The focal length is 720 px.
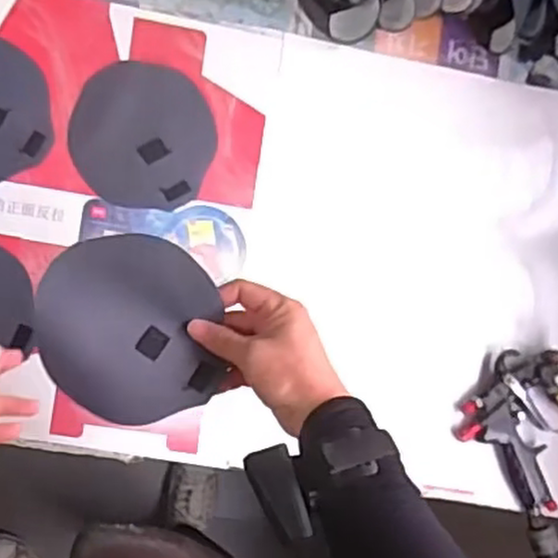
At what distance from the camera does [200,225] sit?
0.781m

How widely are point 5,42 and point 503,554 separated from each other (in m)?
0.777

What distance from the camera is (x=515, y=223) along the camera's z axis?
88.1 cm

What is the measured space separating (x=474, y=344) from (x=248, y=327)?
1.177 feet

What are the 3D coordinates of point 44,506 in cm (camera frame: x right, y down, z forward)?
(-49.6, 48.3, 142.0)

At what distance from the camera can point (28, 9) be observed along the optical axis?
30.92 inches

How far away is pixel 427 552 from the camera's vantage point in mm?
472

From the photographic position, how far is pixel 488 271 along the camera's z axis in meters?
0.877

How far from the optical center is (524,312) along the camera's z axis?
85.9 cm

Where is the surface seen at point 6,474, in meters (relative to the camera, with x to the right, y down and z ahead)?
(-0.565, 0.403, 1.382)

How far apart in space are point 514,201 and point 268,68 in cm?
30.9

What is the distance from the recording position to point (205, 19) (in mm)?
842

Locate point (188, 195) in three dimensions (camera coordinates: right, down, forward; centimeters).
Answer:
(-10.1, -8.5, 78.8)

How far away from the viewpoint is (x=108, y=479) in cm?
149.6

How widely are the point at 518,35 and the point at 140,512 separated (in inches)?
43.98

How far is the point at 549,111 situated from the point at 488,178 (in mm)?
113

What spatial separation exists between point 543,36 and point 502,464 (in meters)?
0.472

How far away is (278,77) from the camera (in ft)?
2.810
